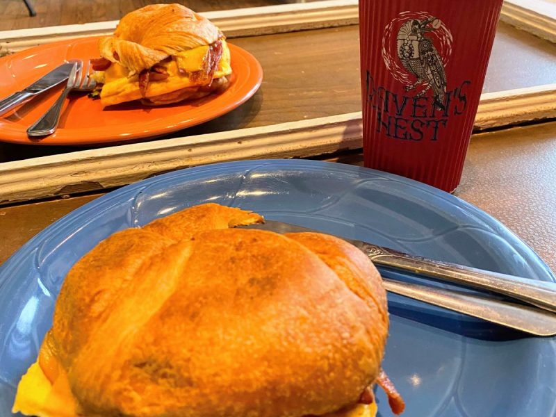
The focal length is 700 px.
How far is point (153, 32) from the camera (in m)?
0.71
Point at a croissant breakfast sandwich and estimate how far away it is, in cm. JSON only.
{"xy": [162, 57], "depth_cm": 68.9}
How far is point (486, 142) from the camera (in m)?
0.65
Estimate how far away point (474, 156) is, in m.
0.63
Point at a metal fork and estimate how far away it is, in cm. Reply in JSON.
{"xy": [56, 108], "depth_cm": 65.7}
